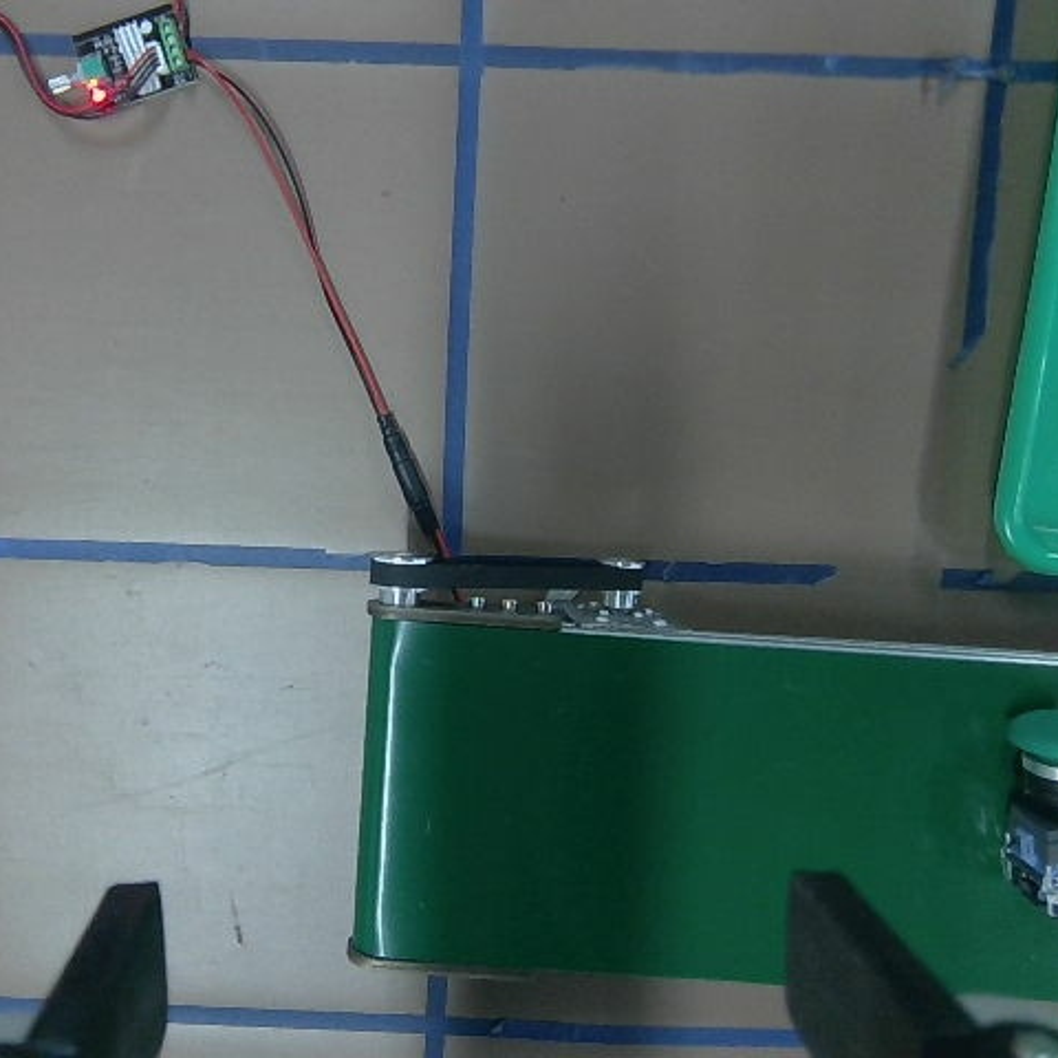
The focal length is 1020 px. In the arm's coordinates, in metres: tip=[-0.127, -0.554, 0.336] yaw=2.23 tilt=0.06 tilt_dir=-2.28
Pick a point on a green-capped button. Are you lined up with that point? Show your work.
Green-capped button: at (1050, 737)
Where the gripper would land: (430, 633)
Gap right in the picture ≈ 0.258 m
Gap up in the picture ≈ -0.049 m
Picture right, in the arm's axes = (cos(yaw), sin(yaw)) = (cos(2.23), sin(2.23)) = (-0.612, 0.790)
Picture up, in the arm's axes = (-sin(yaw), cos(yaw)) = (-0.790, -0.612)
Move = gap right × picture right + gap up × picture up = 0.258 × (-0.612, 0.790) + (-0.049) × (-0.790, -0.612) = (-0.119, 0.234) m
New position = tip + move = (-0.127, -0.554) + (-0.119, 0.234) = (-0.246, -0.320) m
Length of the move = √((-0.119)² + 0.234²) = 0.263 m
Lined up (within 0.02 m)? 0.263 ≥ 0.02, so no
